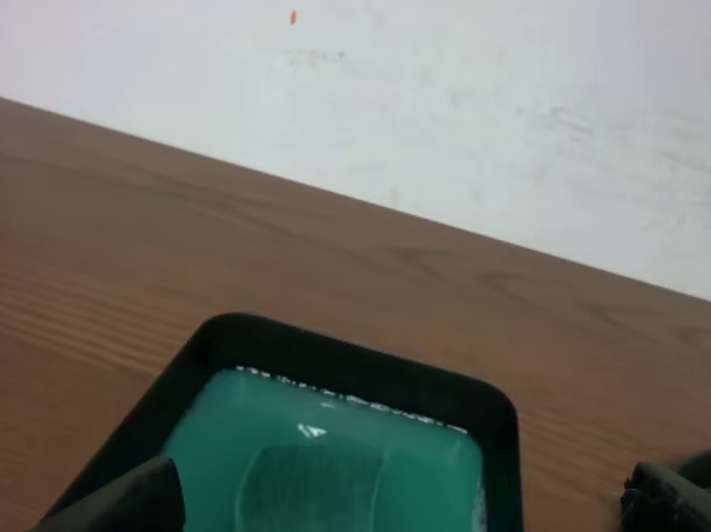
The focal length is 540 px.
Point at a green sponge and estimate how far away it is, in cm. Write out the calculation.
Position in the image: (309, 486)
Edges: (236, 520), (373, 520)
Apparent span = 373 - 236 = 137 px
Physical span ≈ 6.3 cm
Distance from the camera = focal length · physical span / apparent span = 540 · 6.3 / 137 = 24.8 cm
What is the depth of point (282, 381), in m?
0.316
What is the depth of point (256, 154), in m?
0.603
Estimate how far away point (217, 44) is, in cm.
56.4
